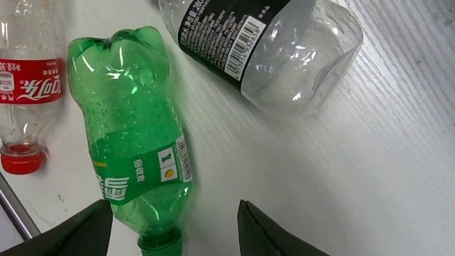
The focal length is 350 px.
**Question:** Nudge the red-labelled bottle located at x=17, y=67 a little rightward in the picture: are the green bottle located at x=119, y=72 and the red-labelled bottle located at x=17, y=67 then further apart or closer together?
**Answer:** Closer together.

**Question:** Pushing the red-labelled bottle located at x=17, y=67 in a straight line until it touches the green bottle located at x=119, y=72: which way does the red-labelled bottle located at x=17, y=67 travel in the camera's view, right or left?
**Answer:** Right.

